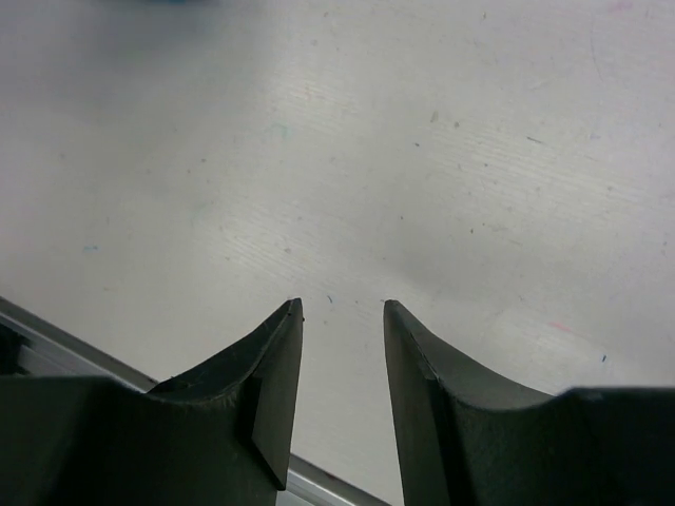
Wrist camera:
In camera coordinates, the spot at (219, 121) has a depth of 30.4 centimetres.
The 3D distance between the spot at (614, 57) and the spot at (512, 272) comes to 13.7 centimetres.
The straight-line distance between the spot at (479, 327) and the spot at (216, 395) is 23.6 centimetres.
The camera sees the spot at (479, 327) at a depth of 27.3 centimetres.
Measured point to point, the spot at (351, 459) and the spot at (219, 121) are 26.9 centimetres apart.
